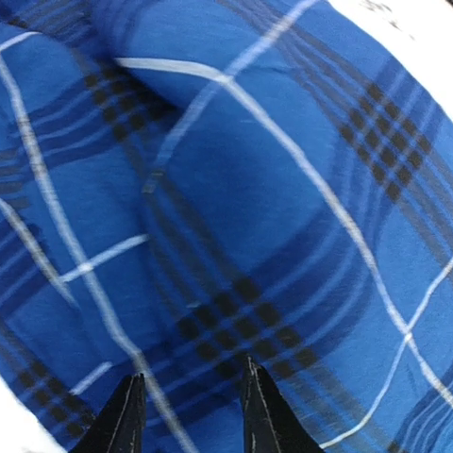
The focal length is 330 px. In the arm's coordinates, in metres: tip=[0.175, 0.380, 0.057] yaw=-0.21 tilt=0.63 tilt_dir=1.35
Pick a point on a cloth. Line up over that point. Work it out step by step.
Cloth: pixel (163, 189)
Going straight down, the gripper lands at: (184, 367)
Offset right in the image: about -0.008 m
Offset up in the image: about 0.069 m
Image right, in the arm's axes = (cos(yaw), sin(yaw)) = (cos(-0.21), sin(-0.21)) = (0.978, -0.208)
Image up, in the arm's axes = (-sin(yaw), cos(yaw)) = (0.208, 0.978)
Move = offset right * image right + offset up * image up = -0.008 * (0.978, -0.208) + 0.069 * (0.208, 0.978) = (0.007, 0.069) m
Goal = tip + move = (0.175, 0.380) + (0.007, 0.069) = (0.182, 0.449) m
Distance to move = sqrt(0.007^2 + 0.069^2) = 0.069 m
Lined up to begin with (within 0.02 m)? 0.069 >= 0.02, so no
